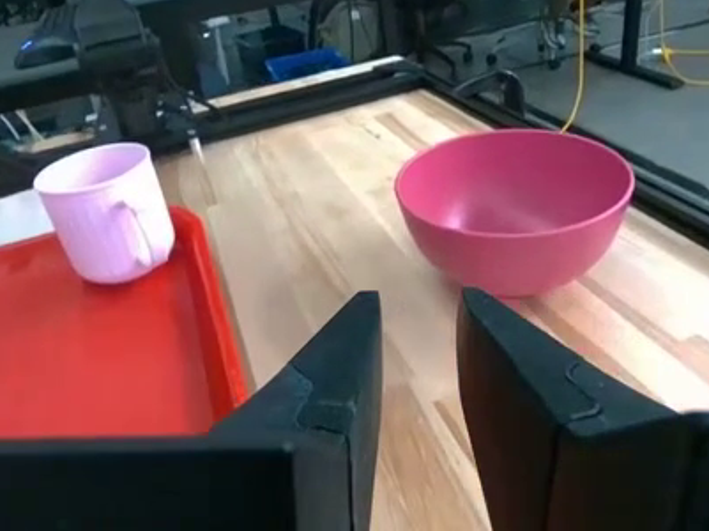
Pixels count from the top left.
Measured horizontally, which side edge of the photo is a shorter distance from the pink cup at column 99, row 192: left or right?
left
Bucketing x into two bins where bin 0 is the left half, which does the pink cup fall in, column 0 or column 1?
column 0
